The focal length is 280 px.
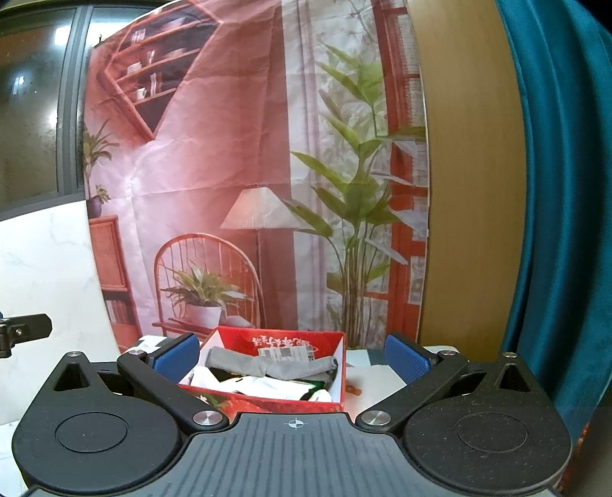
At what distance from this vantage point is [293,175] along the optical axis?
780 mm

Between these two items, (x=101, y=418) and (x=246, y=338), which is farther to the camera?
(x=246, y=338)

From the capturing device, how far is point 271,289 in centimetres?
90.5

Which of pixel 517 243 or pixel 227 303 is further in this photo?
pixel 227 303

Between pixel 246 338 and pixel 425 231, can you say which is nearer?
pixel 246 338

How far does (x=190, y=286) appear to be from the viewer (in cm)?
95.2

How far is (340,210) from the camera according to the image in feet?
2.591

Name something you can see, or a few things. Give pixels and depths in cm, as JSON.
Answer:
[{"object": "rolled grey cloth", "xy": [267, 365], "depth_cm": 58.3}, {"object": "red cardboard box", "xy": [266, 403], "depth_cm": 42.7}]

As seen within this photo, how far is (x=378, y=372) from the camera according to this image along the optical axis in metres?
0.660

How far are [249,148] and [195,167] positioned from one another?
18.8 cm

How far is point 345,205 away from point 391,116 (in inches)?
11.40

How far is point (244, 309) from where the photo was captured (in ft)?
3.086

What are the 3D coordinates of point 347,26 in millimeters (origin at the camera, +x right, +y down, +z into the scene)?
(152, -705, 607)

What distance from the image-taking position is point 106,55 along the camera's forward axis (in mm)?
738

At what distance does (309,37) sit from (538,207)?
745 millimetres

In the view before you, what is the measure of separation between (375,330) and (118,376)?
2.859 ft

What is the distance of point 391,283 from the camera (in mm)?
823

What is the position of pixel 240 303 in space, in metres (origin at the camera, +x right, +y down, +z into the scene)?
(-0.183, 0.116, 0.937)
